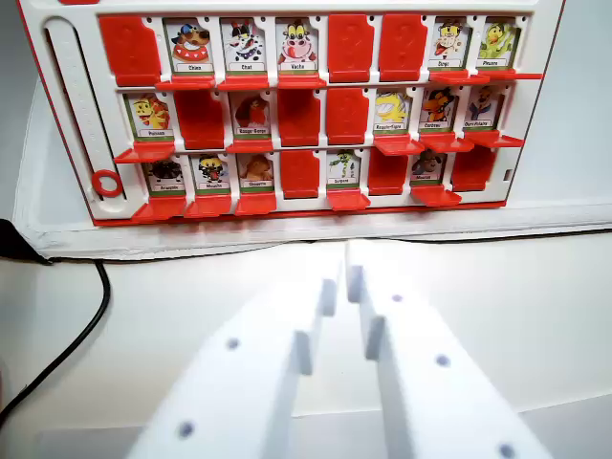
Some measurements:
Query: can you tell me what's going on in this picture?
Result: a white gripper reaches over a pale surface toward a red and white flap game with cartoon animal cards, some flaps open and some shut, with a black cable off to the left.
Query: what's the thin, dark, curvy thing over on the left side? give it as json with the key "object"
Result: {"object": "black cable"}
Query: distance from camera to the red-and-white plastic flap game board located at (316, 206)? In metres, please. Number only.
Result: 0.250
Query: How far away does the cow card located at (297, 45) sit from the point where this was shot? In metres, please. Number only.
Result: 0.202
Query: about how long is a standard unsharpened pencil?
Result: a new standard pencil is about 19 cm long, or roughly 7.5 inches.
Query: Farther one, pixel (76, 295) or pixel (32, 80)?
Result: pixel (32, 80)
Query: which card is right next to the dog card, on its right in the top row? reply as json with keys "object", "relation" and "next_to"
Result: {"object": "cat card", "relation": "right of", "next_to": "dog card"}
